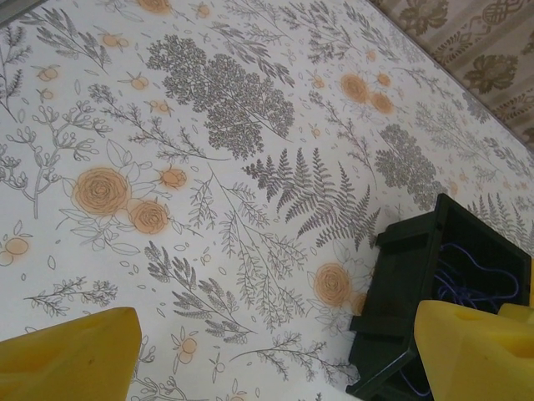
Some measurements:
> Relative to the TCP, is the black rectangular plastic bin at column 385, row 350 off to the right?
yes
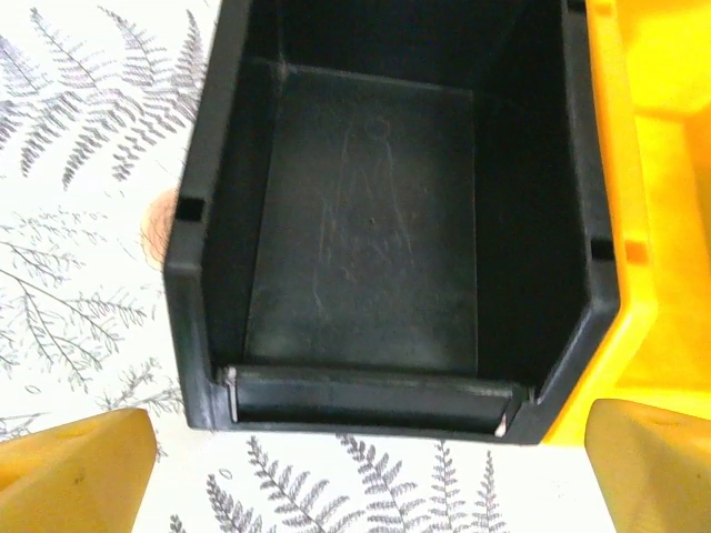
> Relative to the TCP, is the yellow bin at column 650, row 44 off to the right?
yes
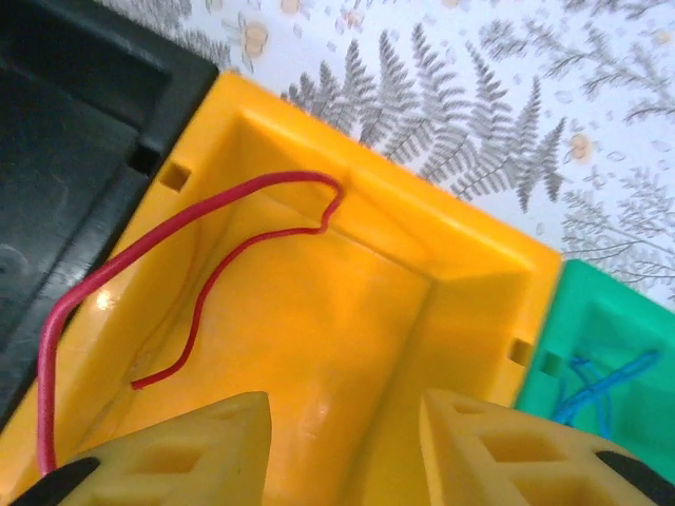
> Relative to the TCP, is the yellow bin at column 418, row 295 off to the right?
yes
